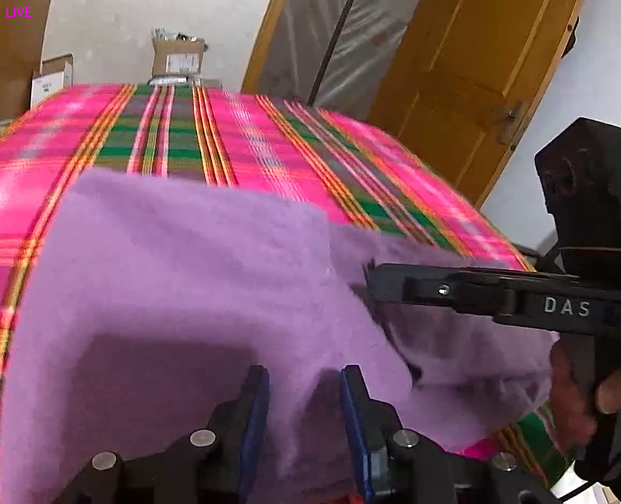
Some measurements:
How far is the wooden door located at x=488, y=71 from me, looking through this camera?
about 42 in
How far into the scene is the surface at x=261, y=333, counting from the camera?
about 6 in
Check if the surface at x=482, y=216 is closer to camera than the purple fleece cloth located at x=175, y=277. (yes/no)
no
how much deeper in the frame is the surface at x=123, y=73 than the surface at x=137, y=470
about 40 in
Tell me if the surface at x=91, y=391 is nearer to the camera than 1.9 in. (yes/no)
no
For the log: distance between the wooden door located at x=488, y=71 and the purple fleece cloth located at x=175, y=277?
about 56 in
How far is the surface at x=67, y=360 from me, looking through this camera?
about 4 in
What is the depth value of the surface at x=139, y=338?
about 5 in
